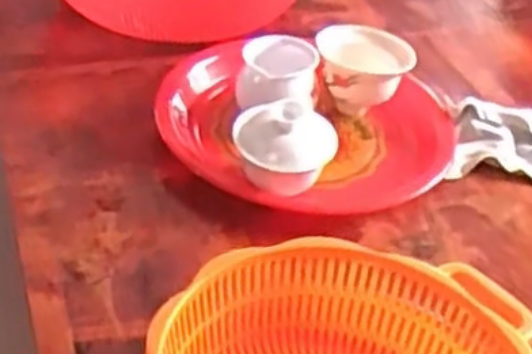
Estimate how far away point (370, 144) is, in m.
0.751
